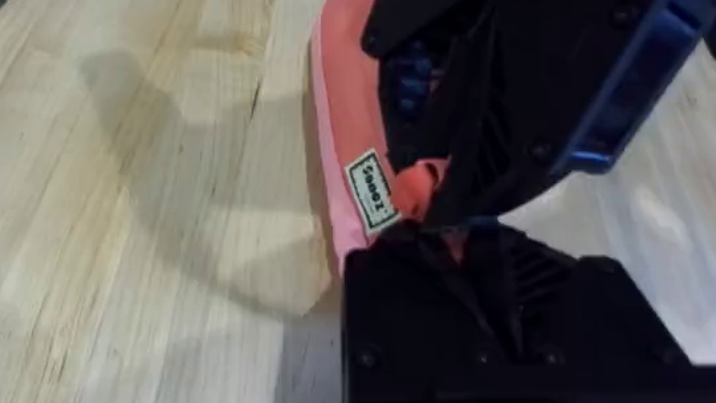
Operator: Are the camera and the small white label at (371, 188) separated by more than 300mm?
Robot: no
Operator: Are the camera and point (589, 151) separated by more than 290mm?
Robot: no
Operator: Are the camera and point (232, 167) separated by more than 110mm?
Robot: yes
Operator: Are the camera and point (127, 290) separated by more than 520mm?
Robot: no
